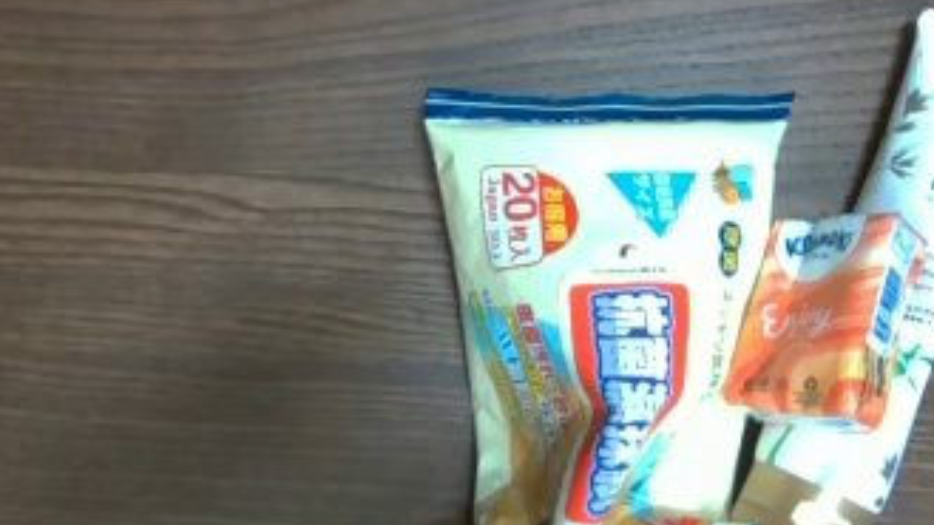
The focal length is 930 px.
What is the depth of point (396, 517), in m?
0.37
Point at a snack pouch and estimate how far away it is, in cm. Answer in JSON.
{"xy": [608, 185], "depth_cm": 32.8}
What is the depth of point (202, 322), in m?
0.36
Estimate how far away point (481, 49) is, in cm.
35.9
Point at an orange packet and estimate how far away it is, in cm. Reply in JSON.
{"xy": [810, 370], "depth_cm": 32.9}
